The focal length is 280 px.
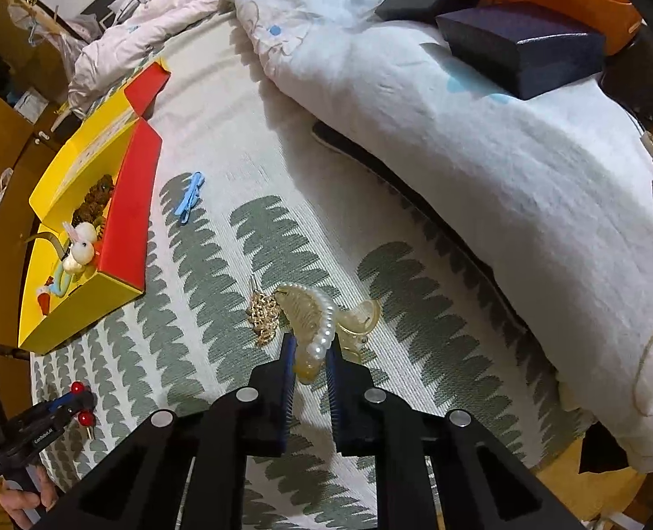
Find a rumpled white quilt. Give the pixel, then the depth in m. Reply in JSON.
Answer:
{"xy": [472, 141], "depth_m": 0.100}

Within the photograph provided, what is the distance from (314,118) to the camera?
0.263 meters

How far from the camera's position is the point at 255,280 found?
20.6 cm

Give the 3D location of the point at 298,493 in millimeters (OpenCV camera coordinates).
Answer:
(-18, 163, 150)

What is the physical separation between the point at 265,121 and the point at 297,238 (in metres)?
0.159

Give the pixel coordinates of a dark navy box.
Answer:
[522,46]

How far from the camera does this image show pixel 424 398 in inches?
6.02

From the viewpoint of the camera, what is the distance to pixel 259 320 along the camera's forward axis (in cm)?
19.2

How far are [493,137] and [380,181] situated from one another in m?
0.139

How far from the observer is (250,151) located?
264mm

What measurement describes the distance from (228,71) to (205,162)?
0.668 feet

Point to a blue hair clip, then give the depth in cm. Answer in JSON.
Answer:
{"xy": [189, 198], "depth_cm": 24.0}

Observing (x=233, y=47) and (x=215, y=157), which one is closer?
(x=215, y=157)

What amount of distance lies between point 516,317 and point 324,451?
0.160 metres

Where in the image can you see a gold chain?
[263,319]

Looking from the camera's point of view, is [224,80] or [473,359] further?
[224,80]

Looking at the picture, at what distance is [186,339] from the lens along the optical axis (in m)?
0.203

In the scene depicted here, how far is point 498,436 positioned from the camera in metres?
0.134

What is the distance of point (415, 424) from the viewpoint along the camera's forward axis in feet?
0.211

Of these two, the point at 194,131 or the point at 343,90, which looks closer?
the point at 343,90

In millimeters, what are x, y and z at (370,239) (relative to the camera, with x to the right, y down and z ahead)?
(33, -19, 208)
